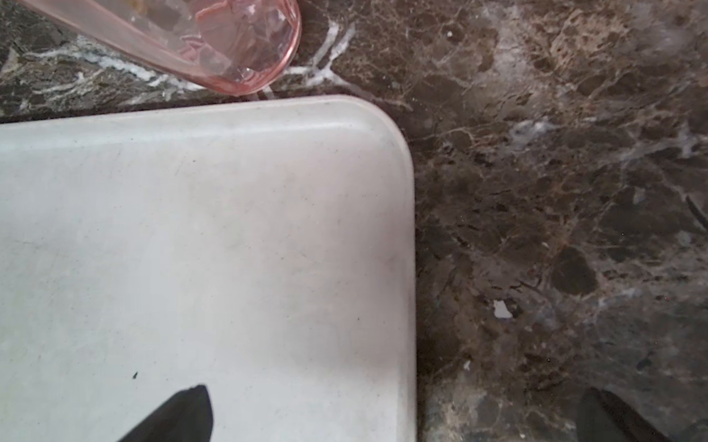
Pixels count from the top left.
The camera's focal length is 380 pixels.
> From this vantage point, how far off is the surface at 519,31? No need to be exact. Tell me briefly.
The surface at 519,31 has a depth from the camera of 16 centimeters.
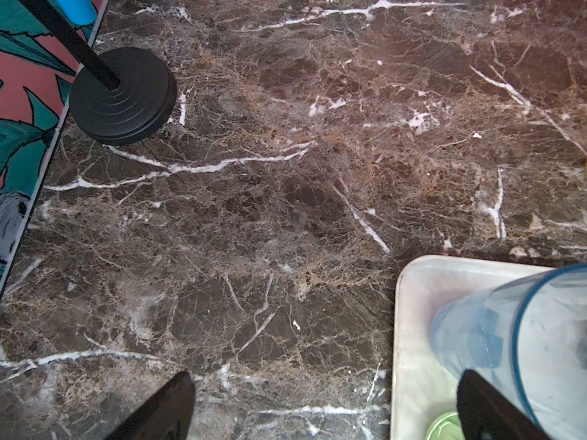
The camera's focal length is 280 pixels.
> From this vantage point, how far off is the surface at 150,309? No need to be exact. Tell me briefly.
The surface at 150,309 has a depth from the camera of 28 centimeters.
